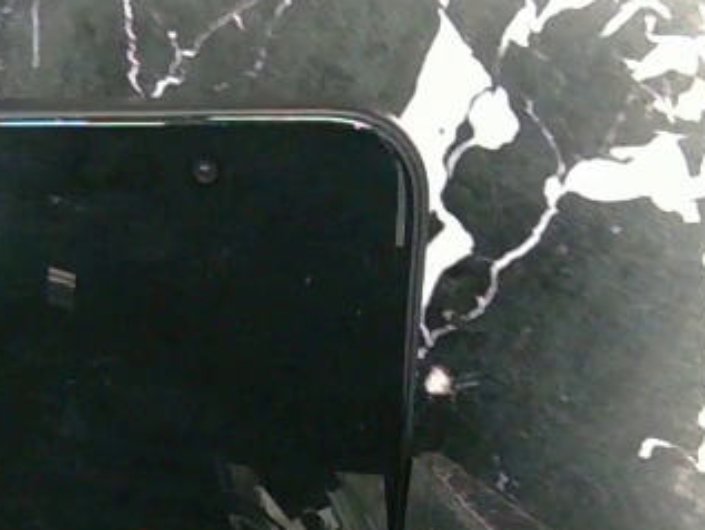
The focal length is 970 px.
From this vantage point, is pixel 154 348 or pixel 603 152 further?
pixel 603 152

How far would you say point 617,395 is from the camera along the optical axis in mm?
160

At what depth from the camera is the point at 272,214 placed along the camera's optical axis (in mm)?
128

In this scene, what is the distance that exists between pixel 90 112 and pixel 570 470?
0.097m

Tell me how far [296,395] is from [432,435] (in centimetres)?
3.8

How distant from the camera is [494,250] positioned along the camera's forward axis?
159 mm

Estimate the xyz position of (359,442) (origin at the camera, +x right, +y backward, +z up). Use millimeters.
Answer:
(1, -140, -26)

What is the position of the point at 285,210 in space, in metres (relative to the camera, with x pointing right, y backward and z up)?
(-0.009, -0.128, 0.007)

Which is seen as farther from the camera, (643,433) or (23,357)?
(643,433)

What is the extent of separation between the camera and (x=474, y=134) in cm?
15.6

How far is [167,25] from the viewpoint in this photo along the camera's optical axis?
0.530 feet

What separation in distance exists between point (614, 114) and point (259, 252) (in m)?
0.059

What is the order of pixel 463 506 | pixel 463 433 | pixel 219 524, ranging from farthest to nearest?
pixel 463 433, pixel 219 524, pixel 463 506

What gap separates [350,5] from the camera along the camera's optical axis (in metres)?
0.155

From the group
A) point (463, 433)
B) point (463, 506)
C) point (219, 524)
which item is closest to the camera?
point (463, 506)

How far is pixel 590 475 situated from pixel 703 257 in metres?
0.039

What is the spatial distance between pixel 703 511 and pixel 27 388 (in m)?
0.109

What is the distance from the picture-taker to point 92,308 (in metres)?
0.130

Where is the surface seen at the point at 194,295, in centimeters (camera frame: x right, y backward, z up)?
(-2.2, -13.1, -0.4)

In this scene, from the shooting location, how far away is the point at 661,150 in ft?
0.495

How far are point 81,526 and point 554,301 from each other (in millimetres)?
82

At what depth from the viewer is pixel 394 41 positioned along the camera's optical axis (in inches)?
6.11

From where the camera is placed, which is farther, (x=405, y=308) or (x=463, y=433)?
(x=463, y=433)
